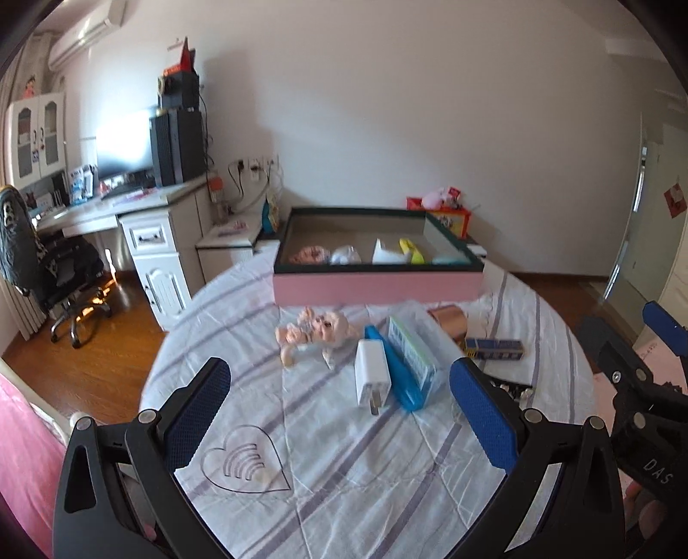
### distance camera the spot at pixel x=155, y=272
The spot at pixel x=155, y=272 has a depth from the camera of 1023mm.

### Out of the spot at pixel x=355, y=270 and the spot at pixel x=179, y=167, which is closer in?
Of the spot at pixel x=355, y=270 and the spot at pixel x=179, y=167, the shallower in depth is the spot at pixel x=355, y=270.

### So how far away from us is the spot at pixel x=555, y=190 in this picture?
The spot at pixel x=555, y=190 sits 1409mm from the camera.

